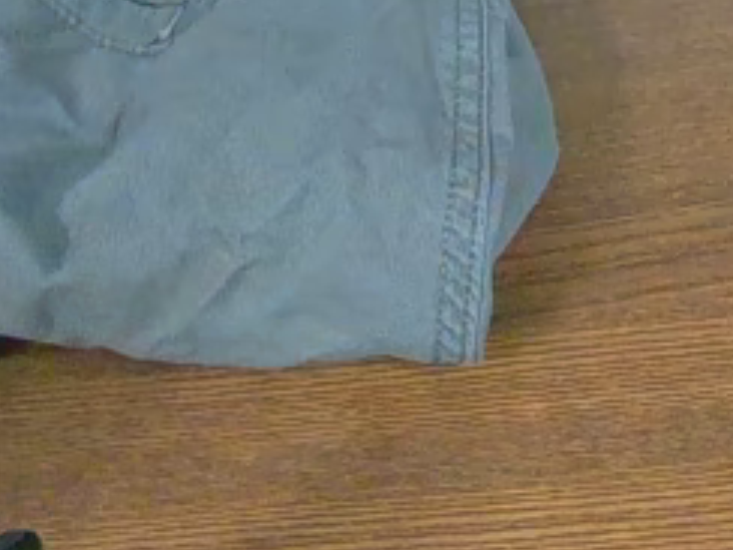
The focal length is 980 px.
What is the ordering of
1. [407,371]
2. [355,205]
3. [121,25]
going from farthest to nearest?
1. [121,25]
2. [407,371]
3. [355,205]

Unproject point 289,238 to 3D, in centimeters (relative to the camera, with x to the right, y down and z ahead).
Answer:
(-1.7, -0.9, 23.6)

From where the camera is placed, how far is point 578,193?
29.2 cm

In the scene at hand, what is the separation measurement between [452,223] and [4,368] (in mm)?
147

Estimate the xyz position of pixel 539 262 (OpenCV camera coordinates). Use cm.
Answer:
(5.0, -0.3, 27.8)

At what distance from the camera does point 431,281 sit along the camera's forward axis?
9.31 inches

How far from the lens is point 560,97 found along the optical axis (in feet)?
1.051

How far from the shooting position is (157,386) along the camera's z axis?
28.6 centimetres

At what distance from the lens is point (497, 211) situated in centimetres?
23.9

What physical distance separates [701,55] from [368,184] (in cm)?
14.9

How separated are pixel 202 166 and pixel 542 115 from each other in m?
0.106

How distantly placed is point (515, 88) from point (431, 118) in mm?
49

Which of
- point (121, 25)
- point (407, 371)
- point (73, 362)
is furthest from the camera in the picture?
point (121, 25)

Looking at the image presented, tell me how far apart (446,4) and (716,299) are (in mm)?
111

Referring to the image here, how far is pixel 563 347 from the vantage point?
0.258 metres

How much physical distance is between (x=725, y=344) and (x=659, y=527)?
0.054 m

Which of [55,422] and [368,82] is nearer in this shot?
[368,82]

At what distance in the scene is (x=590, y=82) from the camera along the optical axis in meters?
0.323

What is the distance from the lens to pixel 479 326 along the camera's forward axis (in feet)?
0.793

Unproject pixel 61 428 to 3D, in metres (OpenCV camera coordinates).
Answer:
(-0.081, 0.041, 0.284)

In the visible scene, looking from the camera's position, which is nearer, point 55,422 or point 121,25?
point 55,422

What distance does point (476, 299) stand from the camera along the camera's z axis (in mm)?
238

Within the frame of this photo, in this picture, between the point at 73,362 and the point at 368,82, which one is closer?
the point at 368,82
